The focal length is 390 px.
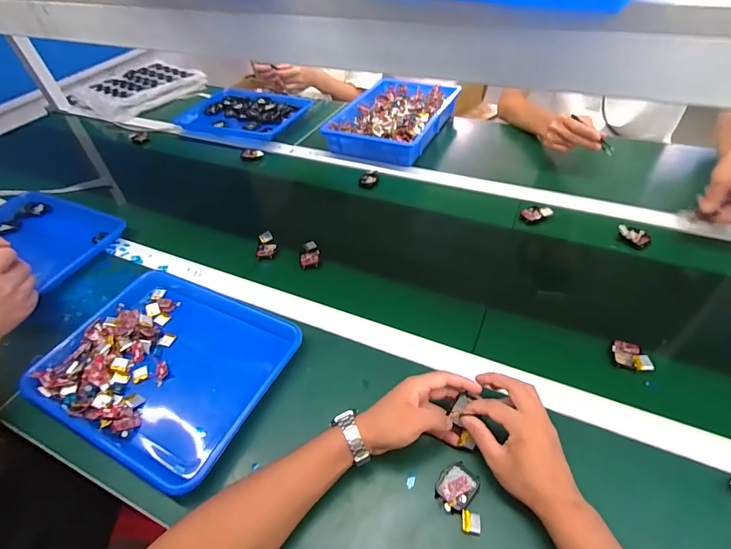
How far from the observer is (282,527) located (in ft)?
1.27

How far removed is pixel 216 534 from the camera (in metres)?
0.36

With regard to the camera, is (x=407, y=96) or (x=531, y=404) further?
(x=407, y=96)

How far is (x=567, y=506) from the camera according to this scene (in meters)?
0.35

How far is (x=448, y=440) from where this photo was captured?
0.45m

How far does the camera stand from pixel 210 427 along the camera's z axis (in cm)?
49.8

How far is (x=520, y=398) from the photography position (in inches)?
16.41

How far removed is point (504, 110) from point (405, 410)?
34.77 inches

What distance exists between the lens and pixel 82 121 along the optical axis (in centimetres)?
124.9

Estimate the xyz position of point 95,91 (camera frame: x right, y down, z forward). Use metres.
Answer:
(-0.794, -0.539, 1.170)

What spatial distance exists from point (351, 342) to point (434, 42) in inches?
15.59

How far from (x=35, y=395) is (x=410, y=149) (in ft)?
2.51

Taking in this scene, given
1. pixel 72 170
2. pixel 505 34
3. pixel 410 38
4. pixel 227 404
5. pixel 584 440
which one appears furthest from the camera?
pixel 72 170

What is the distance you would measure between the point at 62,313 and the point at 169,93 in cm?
84.9

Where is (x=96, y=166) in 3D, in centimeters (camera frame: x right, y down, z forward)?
(-92.6, -37.0, 136.3)

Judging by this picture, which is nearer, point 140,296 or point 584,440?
point 584,440

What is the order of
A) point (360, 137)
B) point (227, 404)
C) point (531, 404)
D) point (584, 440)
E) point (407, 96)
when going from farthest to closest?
point (407, 96) > point (360, 137) > point (227, 404) > point (584, 440) > point (531, 404)

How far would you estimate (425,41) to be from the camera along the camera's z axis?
0.941ft

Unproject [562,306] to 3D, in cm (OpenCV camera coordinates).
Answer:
(59.5, 9.7, 114.7)

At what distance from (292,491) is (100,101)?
1.28 meters

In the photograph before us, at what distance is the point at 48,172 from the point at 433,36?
138.3cm

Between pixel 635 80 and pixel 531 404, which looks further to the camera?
pixel 531 404

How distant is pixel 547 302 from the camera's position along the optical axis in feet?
3.82
